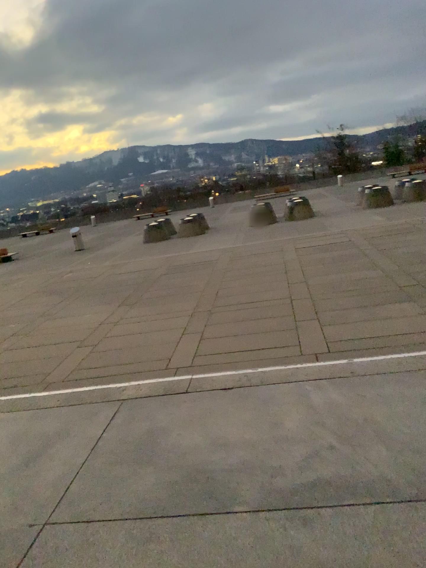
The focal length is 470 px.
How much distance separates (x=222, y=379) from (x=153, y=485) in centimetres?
138

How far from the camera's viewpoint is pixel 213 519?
89.9 inches

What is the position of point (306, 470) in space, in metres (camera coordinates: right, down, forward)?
(0.50, 1.03, 2.52)

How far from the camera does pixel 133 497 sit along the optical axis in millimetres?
2547

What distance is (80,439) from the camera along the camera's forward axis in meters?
3.25

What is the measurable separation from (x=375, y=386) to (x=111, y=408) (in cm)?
197

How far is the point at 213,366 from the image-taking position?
4.41m

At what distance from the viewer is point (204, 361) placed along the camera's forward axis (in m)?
4.52

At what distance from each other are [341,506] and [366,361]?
156cm

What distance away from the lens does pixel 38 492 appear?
272 cm

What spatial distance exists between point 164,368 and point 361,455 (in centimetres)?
234

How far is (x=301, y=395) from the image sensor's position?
3383 millimetres

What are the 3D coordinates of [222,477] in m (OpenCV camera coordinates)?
(0.05, 1.09, 2.59)

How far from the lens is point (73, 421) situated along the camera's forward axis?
139 inches

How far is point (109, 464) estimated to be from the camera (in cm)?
290

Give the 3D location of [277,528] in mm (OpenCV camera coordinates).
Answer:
(300, 1148, 2164)
